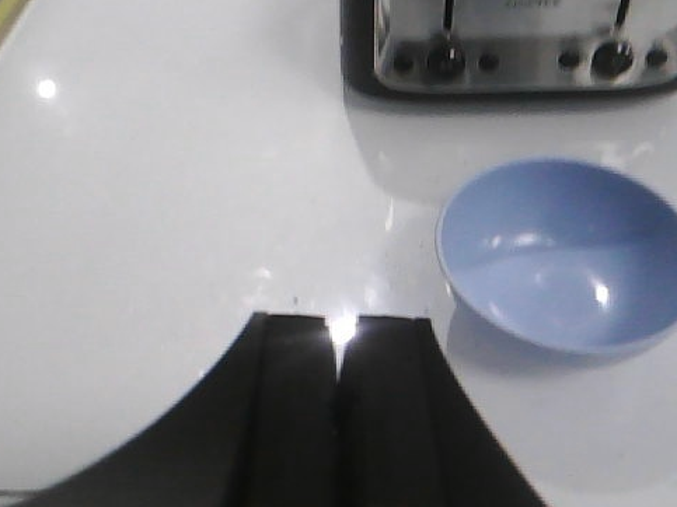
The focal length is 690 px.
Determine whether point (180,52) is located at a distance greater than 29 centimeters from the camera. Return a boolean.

True

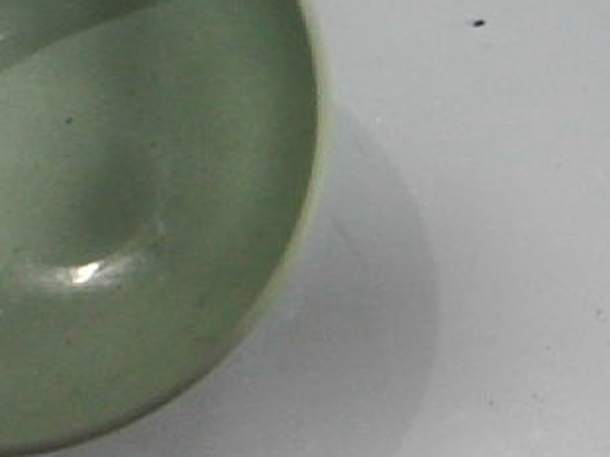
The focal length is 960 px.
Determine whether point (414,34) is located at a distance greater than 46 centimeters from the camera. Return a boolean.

False

